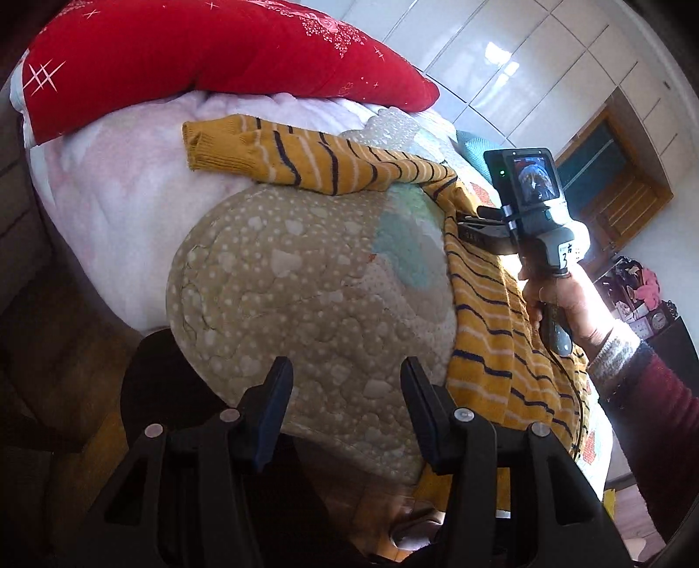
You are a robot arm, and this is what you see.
Operator: Does the point at (403, 251) lie beyond 0.53 m of the camera? (Y/N)
Robot: N.
Operator: Does the point at (432, 437) lie beyond 0.05 m of the camera? (Y/N)
Robot: Y.
Operator: Does the point at (505, 300) lie beyond 0.1 m of the camera? (Y/N)
Robot: Y.
Operator: Does the point at (310, 324) lie beyond 0.3 m of the camera? (Y/N)
Robot: N.
Operator: Does the point at (395, 335) lie beyond 0.07 m of the camera? (Y/N)
Robot: Y.
Operator: Does the point at (268, 338) lie beyond 0.3 m of the camera? (Y/N)
Robot: N.
